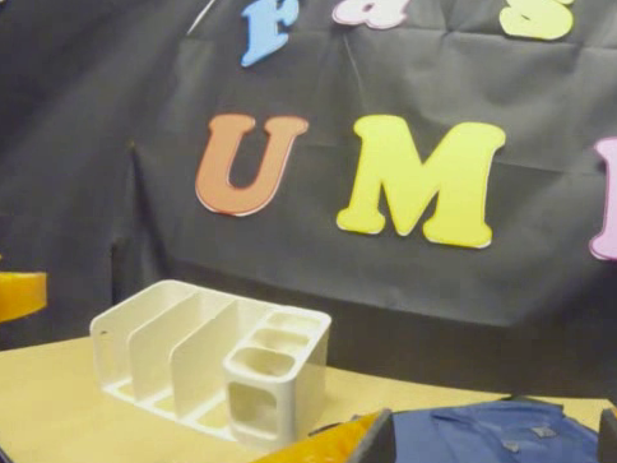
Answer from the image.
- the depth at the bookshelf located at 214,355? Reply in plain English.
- 666 mm or so.
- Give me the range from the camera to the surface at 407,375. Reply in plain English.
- It's about 840 mm away.
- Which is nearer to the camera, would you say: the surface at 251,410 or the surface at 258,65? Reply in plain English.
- The surface at 251,410, I think.
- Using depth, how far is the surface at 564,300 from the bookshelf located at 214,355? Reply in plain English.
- 665 mm
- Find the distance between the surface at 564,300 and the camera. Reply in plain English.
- Its depth is about 688 mm.
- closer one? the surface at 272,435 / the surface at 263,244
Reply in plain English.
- The surface at 272,435 is in front.
